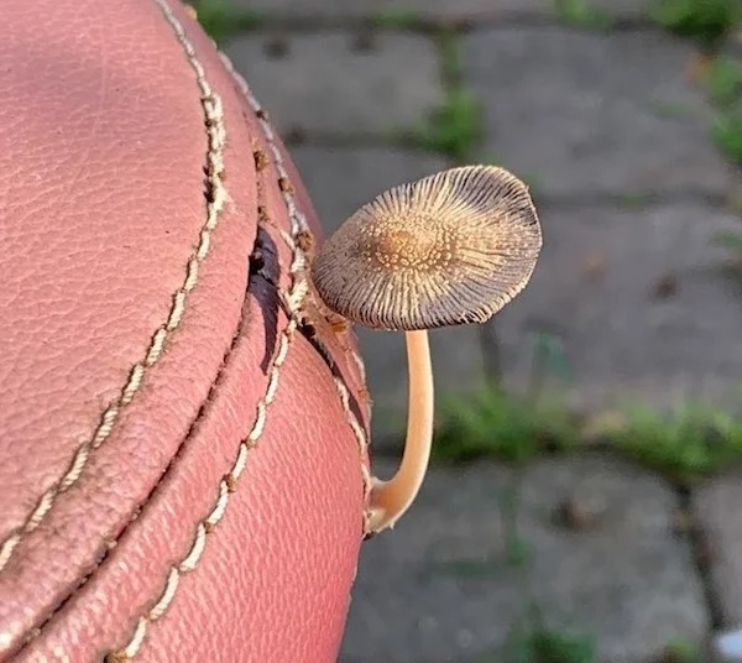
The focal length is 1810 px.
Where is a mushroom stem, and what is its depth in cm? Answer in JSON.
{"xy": [413, 443], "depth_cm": 28.7}
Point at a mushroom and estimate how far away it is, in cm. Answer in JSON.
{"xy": [428, 282], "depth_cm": 26.0}
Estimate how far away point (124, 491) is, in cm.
22.8
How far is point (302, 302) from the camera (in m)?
0.26
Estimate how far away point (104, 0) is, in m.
0.28
